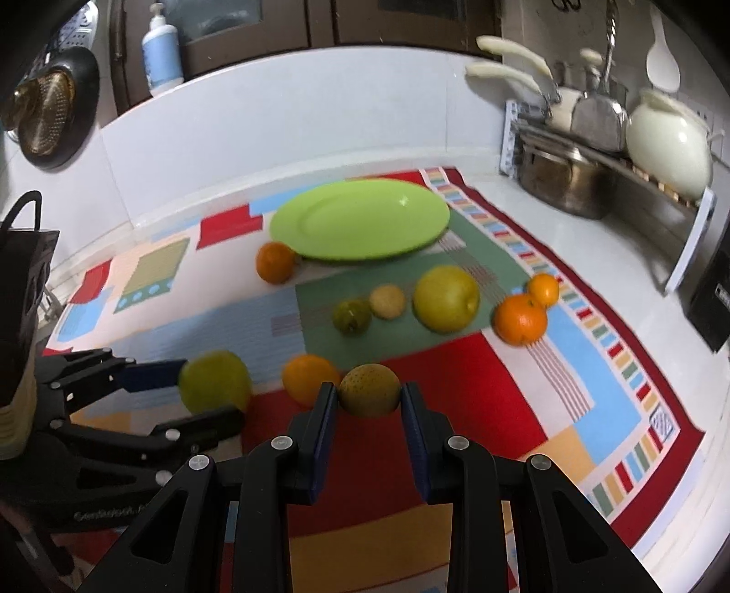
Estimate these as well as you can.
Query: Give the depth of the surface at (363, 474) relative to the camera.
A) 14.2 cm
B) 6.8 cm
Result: A) 14.2 cm
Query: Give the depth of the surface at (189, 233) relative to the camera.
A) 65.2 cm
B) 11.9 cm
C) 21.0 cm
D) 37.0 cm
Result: D) 37.0 cm
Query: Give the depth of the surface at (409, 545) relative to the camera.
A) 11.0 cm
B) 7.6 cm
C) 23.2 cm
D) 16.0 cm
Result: A) 11.0 cm
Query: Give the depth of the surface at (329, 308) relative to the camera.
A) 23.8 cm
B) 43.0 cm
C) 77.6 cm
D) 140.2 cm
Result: A) 23.8 cm
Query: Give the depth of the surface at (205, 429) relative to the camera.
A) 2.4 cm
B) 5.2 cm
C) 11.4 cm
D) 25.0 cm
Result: C) 11.4 cm
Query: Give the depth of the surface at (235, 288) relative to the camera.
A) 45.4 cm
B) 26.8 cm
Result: B) 26.8 cm
